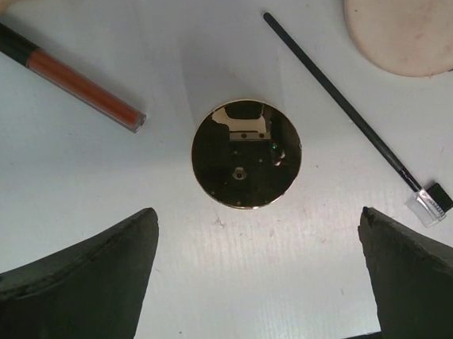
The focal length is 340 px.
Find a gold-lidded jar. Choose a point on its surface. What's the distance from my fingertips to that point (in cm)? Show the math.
Where the fingertips would meet: at (258, 216), depth ≈ 14.9 cm
Gold-lidded jar: at (245, 154), depth ≈ 16.8 cm
Ahead = object depth − fingertip depth = 16.8 − 14.9 = 1.9 cm
Right of the fingertips ≈ -0.7 cm
Down from the fingertips ≈ -2.8 cm
Distance = √(ahead² + right² + down²) = √(1.9² + (-0.7)² + (-2.8)²) = 3.5 cm
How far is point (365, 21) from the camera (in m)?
0.19
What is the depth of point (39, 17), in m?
0.19
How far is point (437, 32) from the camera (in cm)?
18.7
